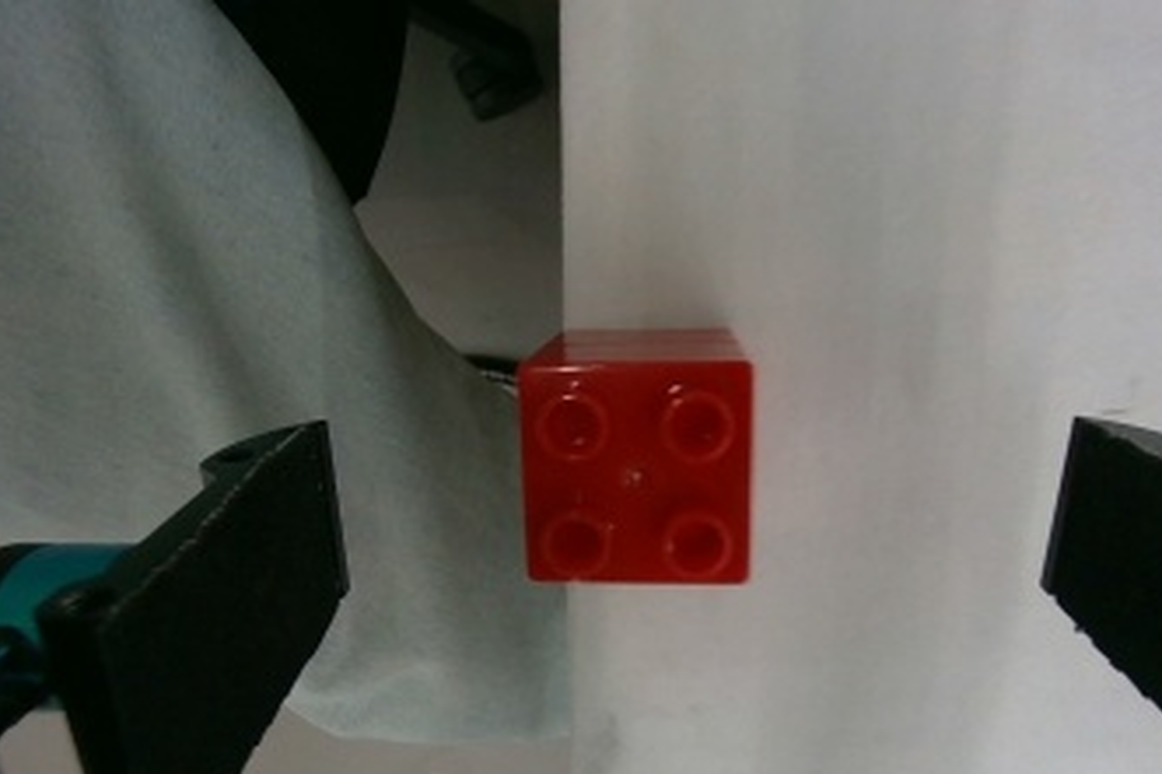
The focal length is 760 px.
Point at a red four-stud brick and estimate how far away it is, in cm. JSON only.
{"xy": [635, 460], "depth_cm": 10.2}
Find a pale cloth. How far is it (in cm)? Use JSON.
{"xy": [134, 264], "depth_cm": 21.4}
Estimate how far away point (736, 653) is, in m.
0.15
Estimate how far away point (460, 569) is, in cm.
25.9
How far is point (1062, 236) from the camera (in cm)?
13.0
